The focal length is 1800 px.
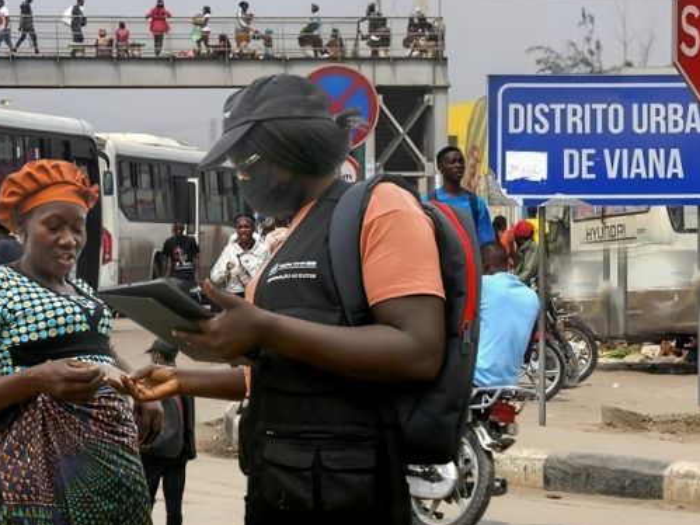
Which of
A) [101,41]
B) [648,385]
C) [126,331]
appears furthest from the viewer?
[101,41]

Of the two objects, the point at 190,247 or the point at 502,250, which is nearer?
the point at 502,250

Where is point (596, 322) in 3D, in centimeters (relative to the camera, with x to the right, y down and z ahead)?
(282, 68, 2056)

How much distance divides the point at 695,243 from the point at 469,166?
22.8 m

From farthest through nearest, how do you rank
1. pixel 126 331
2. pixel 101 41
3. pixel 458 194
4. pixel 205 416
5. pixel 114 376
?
pixel 101 41 → pixel 126 331 → pixel 205 416 → pixel 458 194 → pixel 114 376

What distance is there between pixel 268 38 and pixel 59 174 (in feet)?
130

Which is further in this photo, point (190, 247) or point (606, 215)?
point (190, 247)

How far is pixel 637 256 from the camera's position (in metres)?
20.6

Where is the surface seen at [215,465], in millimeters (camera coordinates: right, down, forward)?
(-921, 1386, 12322)

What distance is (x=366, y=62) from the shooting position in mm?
43395

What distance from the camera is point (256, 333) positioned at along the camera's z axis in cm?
339

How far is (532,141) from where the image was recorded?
13595 mm

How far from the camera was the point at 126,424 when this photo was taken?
4757 mm

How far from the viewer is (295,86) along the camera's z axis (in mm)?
3675

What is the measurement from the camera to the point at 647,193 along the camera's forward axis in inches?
544

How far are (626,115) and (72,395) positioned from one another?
387 inches

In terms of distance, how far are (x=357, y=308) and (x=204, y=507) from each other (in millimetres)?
6925

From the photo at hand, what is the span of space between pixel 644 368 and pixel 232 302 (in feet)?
62.9

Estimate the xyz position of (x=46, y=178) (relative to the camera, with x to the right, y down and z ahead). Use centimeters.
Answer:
(-81, -22, 479)

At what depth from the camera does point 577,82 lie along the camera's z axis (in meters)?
13.7

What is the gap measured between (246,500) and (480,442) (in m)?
5.33

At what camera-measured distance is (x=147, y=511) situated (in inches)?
189

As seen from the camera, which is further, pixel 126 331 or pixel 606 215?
pixel 126 331
